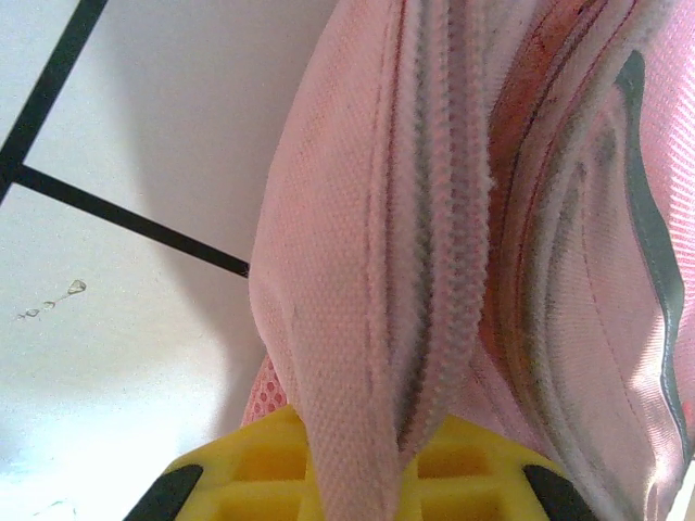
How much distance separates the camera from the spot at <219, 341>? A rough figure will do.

0.12 metres

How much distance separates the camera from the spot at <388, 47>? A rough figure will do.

0.06 metres

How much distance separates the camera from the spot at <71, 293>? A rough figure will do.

0.09 metres

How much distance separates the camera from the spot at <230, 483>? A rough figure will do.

0.06 metres

